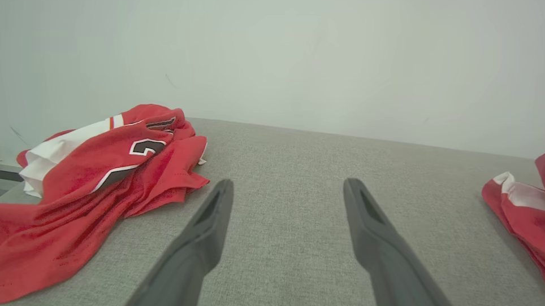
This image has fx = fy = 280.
estimated depth of the surface at (254, 113)	0.67 metres
z offset the surface at (449, 15) from the surface at (356, 149)	0.12 metres
the surface at (314, 95) distance from the surface at (449, 15)	0.30 metres
